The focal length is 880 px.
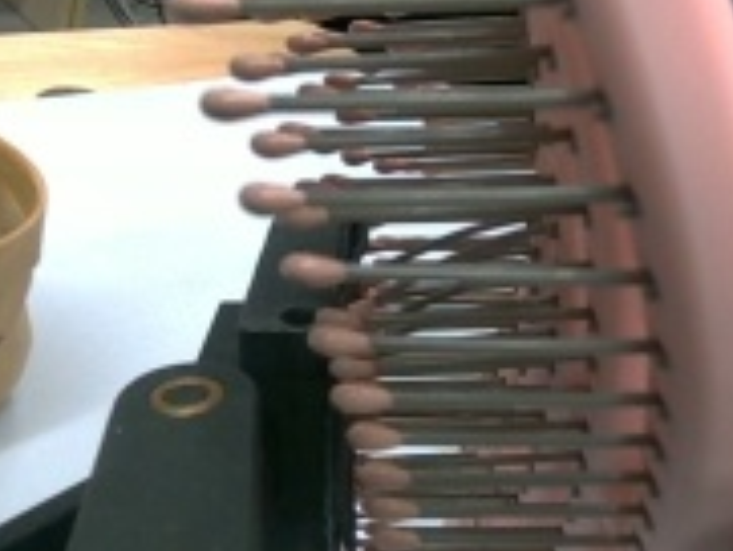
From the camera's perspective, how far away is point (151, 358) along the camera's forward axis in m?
0.332

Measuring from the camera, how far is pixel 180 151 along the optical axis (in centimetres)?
44.2

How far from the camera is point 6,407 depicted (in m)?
0.295

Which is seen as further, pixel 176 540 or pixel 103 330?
pixel 103 330

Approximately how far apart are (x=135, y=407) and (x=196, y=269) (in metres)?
0.309

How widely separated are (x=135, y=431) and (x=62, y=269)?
0.298 metres

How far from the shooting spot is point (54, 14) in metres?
1.712

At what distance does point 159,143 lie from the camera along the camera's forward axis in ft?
1.453

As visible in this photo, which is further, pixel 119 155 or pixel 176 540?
pixel 119 155

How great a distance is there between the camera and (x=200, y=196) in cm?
42.1

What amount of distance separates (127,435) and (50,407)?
9.71 inches

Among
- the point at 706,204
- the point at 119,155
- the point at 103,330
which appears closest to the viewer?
the point at 706,204

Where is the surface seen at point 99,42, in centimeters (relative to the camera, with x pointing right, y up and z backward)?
(-16.6, 14.5, -54.0)

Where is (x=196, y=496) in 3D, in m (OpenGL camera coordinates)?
(-0.012, -0.016, -0.065)

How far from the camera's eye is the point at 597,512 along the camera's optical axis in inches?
3.05

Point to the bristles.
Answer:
(423,208)

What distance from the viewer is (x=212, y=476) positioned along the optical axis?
0.067 metres
